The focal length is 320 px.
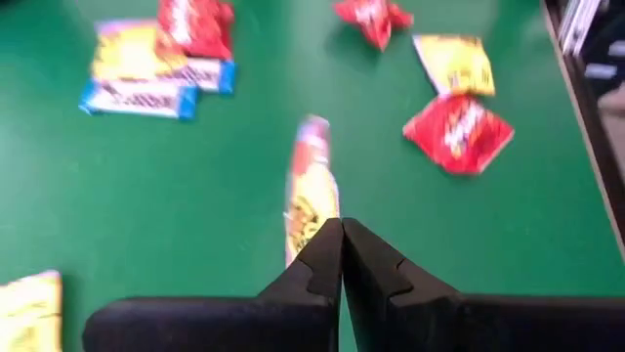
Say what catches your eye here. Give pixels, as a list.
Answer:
- packet (312, 186)

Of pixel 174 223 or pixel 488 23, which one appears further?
pixel 488 23

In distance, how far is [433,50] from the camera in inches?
12.41

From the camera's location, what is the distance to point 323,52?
317 mm

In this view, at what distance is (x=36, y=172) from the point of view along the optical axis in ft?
0.812

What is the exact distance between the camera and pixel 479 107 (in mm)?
294

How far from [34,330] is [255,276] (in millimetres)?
139

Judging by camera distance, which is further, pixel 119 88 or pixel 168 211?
pixel 119 88

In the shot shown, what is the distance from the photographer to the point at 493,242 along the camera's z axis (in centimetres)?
25.0

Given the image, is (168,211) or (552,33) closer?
(168,211)

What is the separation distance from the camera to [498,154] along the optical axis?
283 millimetres

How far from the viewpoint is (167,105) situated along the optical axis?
27.4cm

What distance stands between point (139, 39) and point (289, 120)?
0.163m

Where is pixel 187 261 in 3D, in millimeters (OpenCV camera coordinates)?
(-92, 60, 229)

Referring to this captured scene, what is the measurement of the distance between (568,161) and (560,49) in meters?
0.143

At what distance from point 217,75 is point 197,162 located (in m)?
0.087

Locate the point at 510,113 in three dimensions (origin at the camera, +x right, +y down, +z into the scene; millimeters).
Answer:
(188, -63, 302)

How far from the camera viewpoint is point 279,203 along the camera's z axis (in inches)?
9.88
